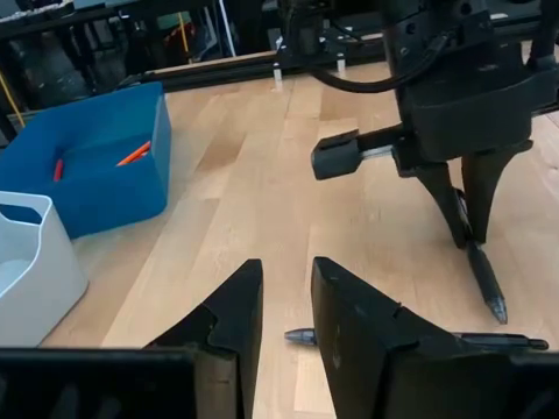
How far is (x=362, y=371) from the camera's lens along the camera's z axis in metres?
0.07

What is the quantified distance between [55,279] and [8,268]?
11.2 cm

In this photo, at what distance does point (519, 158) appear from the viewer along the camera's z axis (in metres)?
0.36

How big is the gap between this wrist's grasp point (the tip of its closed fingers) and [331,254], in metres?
0.19

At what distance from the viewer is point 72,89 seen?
332.9 centimetres

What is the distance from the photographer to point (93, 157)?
516 mm

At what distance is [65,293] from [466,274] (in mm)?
293

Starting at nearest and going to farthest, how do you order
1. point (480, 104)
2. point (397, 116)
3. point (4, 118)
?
point (480, 104)
point (397, 116)
point (4, 118)

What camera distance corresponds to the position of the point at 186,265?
30.9cm

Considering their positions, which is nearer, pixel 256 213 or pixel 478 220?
pixel 478 220

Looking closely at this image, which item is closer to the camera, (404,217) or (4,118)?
(404,217)

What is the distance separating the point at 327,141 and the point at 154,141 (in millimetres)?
185

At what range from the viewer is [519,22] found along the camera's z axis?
0.61m

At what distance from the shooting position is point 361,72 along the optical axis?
23.93 inches

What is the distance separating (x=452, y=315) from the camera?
23.8 cm

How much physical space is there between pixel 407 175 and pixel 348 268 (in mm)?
78

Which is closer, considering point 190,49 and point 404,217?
point 404,217

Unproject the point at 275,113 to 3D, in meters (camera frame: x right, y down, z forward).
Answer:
(-0.007, -0.135, 0.535)

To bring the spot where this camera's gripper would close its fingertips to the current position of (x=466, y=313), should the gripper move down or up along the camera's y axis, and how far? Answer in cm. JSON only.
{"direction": "down", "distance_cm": 4.4}

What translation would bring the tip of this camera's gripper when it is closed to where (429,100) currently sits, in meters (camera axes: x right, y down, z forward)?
(0.077, -0.077, 0.095)

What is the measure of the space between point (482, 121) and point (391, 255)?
0.12 m

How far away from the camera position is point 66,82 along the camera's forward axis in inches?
130.08

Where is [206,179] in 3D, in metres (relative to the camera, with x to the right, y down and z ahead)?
(-0.082, -0.033, 0.417)

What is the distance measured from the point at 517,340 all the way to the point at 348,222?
144 mm

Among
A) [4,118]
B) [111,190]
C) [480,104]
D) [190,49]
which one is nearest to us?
[480,104]

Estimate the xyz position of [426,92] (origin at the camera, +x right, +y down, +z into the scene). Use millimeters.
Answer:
(80, -64, 212)

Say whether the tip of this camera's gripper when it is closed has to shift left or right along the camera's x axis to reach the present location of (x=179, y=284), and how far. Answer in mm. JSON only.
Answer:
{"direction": "left", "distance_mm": 81}
